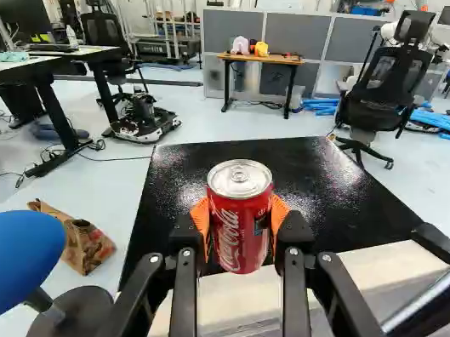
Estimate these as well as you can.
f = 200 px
[request] How wide is the red can, for grasping purposes? Answer in a sentence.
[reply] The real width of the red can is roughly 4.5 cm.
[request] I need the length of the red can. Answer in a sentence.
[reply] At its longest, the red can measures roughly 11.0 cm.
